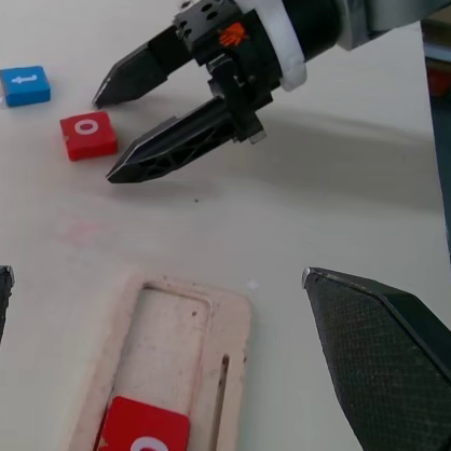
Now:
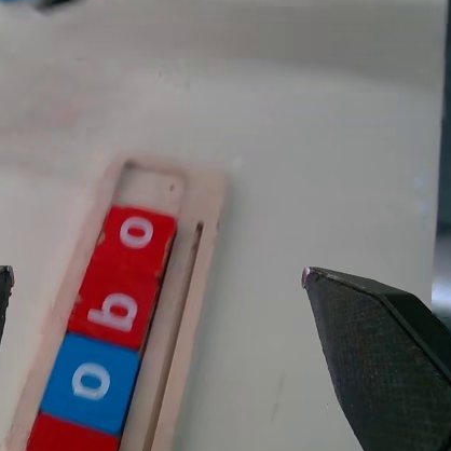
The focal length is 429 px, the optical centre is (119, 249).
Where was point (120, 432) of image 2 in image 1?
out of view
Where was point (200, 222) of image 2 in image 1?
[225, 356]
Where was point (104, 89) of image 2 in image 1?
[118, 202]
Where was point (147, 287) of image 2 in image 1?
[175, 435]
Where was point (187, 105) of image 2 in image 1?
[203, 223]
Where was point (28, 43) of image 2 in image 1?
[40, 151]
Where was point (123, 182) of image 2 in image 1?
[141, 306]
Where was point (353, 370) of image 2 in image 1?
on the gripper
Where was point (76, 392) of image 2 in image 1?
out of view
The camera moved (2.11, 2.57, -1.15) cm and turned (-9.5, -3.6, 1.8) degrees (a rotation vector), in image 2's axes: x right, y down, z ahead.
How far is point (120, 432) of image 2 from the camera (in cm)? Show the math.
Same point in image 1: out of view, so can't triangulate
Estimated depth ≈ 15.2 cm
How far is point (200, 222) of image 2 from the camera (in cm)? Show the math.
Same point in image 1: (225, 356)
Lens distortion: small
With the camera's turn undone = (225, 356) rotated by (9.5, 3.6, -1.8) degrees = (253, 280)
Disparity in y = 280 − 222 = 58 px
Pixels from centre = 280 − 249 = 31 px
Depth = (focal length × move down − pixels from centre × move ahead) / disparity = (429 × 2.57 − 31 × (-1.15)) / 58 = (1102.53 − (-35.65)) / 58 = 1138.18 / 58 = 19.6 cm
